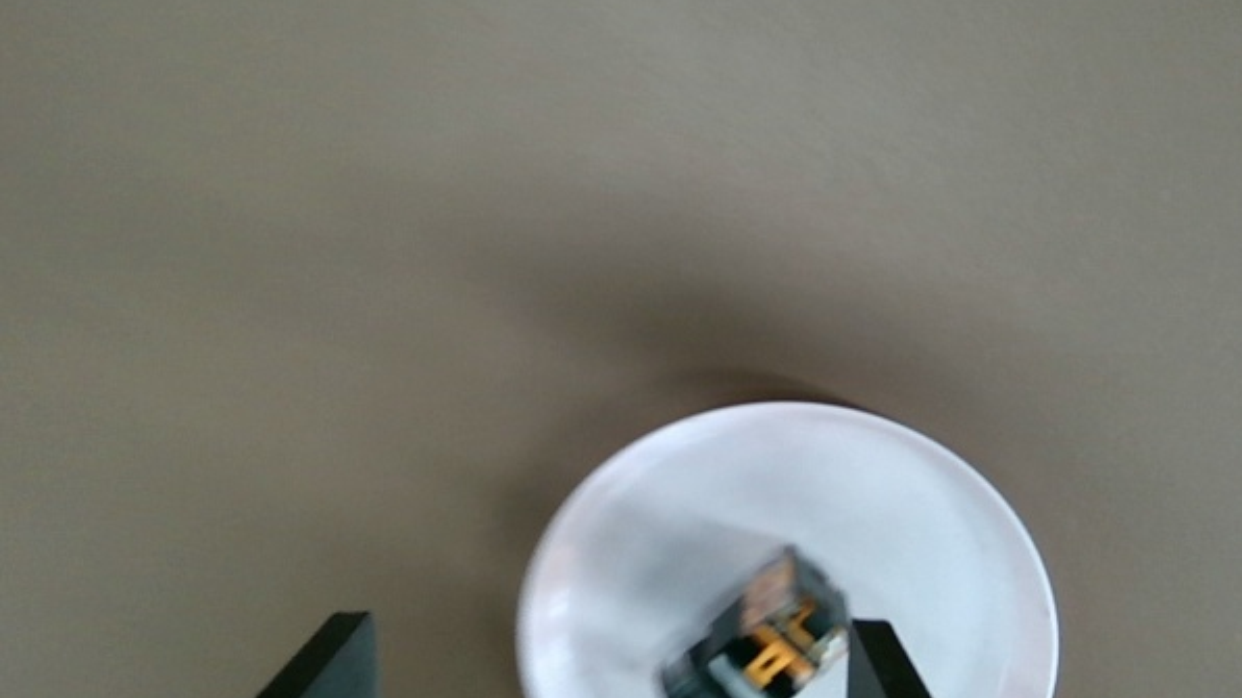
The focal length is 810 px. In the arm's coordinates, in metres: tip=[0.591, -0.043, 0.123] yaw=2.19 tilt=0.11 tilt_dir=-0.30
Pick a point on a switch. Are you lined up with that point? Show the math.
Switch: pixel (761, 669)
Spot straight below the gripper: (665, 457)
Gap right in the picture ≈ 0.032 m
Gap up in the picture ≈ -0.063 m
Picture right, in the arm's axes = (cos(yaw), sin(yaw)) = (cos(2.19), sin(2.19)) = (-0.580, 0.814)
Picture up, in the arm's axes = (-sin(yaw), cos(yaw)) = (-0.814, -0.580)
Move = gap right × picture right + gap up × picture up = 0.032 × (-0.580, 0.814) + (-0.063) × (-0.814, -0.580) = (0.033, 0.063) m
Target = tip + move = (0.591, -0.043) + (0.033, 0.063) = (0.624, 0.020) m
Length of the move = √(0.033² + 0.063²) = 0.071 m
Lined up (within 0.02 m)? 0.071 ≥ 0.02, so no
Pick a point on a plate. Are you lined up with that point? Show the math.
Plate: pixel (917, 519)
Spot straight below the gripper: (665, 457)
Gap right in the picture ≈ 0.087 m
Gap up in the picture ≈ -0.021 m
Picture right, in the arm's axes = (cos(yaw), sin(yaw)) = (cos(2.19), sin(2.19)) = (-0.580, 0.814)
Picture up, in the arm's axes = (-sin(yaw), cos(yaw)) = (-0.814, -0.580)
Move = gap right × picture right + gap up × picture up = 0.087 × (-0.580, 0.814) + (-0.021) × (-0.814, -0.580) = (-0.033, 0.083) m
Target = tip + move = (0.591, -0.043) + (-0.033, 0.083) = (0.558, 0.040) m
Length of the move = √((-0.033)² + 0.083²) = 0.089 m
Lined up (within 0.02 m)? 0.089 ≥ 0.02, so no
